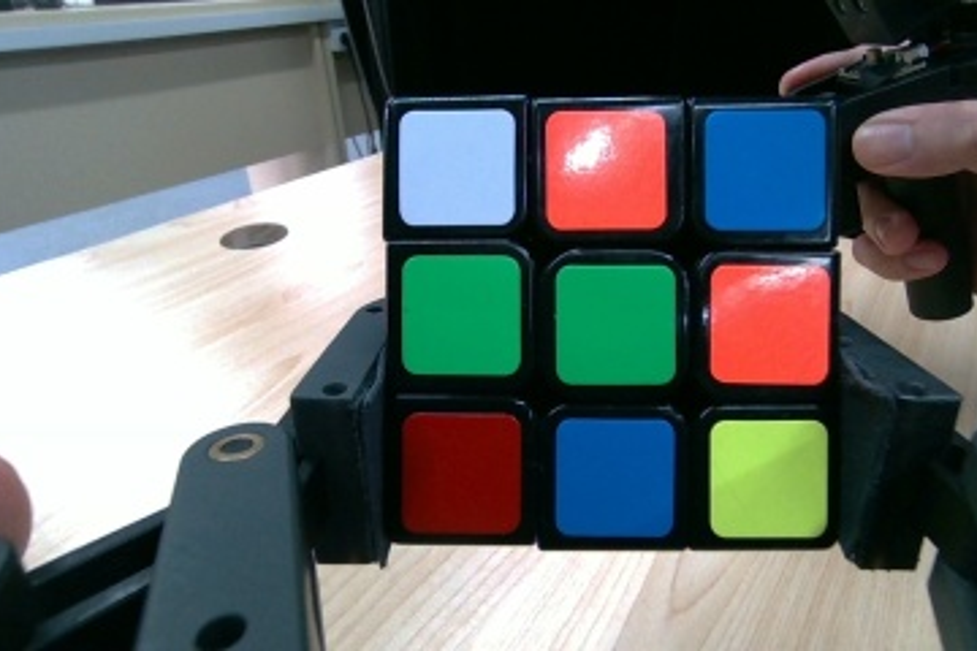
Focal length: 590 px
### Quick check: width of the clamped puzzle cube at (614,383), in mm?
58 millimetres.

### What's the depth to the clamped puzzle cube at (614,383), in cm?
7.6 centimetres.

